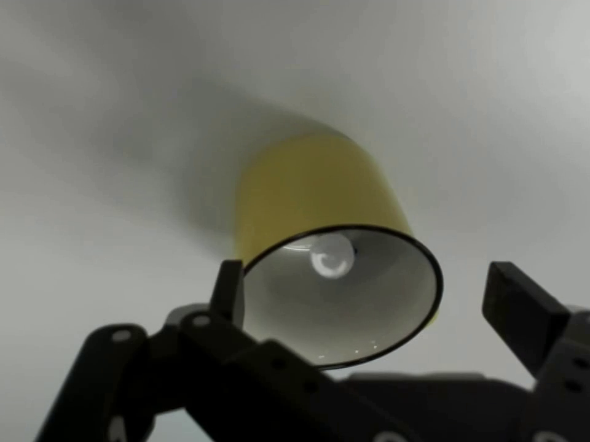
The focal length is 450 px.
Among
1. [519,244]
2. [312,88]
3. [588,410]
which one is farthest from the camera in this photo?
[519,244]

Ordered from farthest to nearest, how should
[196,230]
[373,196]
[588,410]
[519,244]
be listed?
[519,244] → [196,230] → [373,196] → [588,410]

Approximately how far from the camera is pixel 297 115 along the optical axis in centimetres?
23.4

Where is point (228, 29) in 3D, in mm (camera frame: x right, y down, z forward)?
(-30, -87, 204)

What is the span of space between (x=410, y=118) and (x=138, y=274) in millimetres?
195

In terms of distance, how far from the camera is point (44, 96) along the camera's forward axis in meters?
0.213

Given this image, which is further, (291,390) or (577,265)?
(577,265)

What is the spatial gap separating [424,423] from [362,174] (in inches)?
5.68

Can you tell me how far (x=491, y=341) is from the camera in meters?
0.385

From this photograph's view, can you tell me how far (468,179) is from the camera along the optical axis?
0.273 metres

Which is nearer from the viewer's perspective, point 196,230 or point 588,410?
point 588,410

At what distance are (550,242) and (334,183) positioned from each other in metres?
0.199

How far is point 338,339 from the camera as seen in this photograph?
9.45 inches

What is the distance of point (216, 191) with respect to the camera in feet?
0.850

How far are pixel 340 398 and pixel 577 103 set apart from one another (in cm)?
24.1

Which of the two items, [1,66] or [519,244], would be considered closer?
[1,66]

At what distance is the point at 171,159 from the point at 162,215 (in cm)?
4.0

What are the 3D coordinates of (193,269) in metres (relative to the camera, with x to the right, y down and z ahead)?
(-0.067, 0.032, 0.296)

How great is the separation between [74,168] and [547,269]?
0.324 m

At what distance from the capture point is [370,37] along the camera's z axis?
0.214m

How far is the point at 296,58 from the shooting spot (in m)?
0.215

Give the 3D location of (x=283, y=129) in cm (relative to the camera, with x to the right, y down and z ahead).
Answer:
(-0.6, -4.8, 23.9)

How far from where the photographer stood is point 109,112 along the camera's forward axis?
0.222 meters
